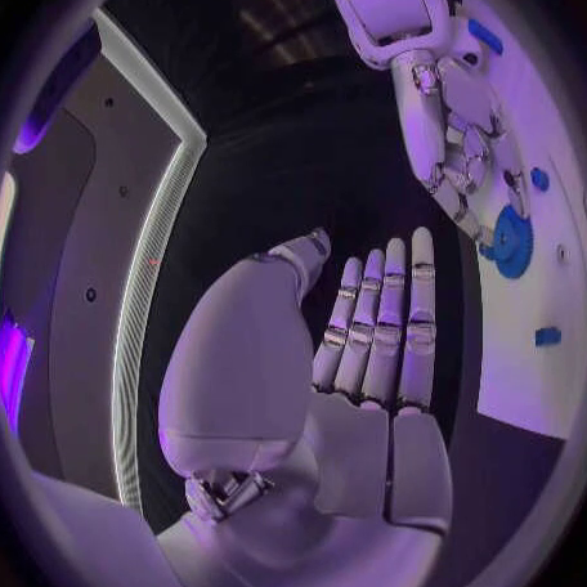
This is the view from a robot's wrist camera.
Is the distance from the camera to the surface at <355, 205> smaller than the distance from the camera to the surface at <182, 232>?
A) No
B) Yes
B
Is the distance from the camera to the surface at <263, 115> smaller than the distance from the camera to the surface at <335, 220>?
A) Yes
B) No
B
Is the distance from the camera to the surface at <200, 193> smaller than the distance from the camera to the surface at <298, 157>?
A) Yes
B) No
B
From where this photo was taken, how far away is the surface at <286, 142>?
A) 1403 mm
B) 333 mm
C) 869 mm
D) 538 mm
C
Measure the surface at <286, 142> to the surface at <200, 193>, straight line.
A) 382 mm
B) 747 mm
B
